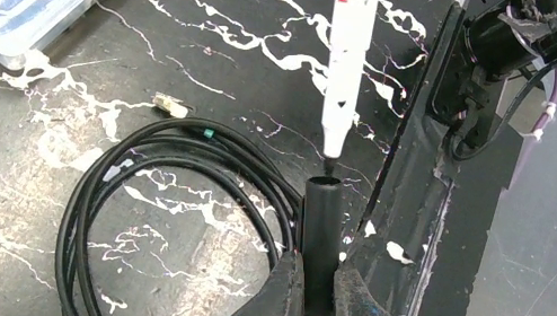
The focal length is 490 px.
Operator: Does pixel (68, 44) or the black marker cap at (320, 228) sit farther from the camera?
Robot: pixel (68, 44)
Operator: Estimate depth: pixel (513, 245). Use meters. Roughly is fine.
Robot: 0.44 meters
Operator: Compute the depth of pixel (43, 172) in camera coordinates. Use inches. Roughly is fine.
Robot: 12 inches
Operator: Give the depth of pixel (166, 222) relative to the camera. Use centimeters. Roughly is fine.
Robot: 32 centimeters
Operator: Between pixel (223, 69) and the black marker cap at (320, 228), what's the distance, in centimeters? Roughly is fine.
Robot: 25 centimeters
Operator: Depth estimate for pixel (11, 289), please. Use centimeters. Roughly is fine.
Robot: 28 centimeters
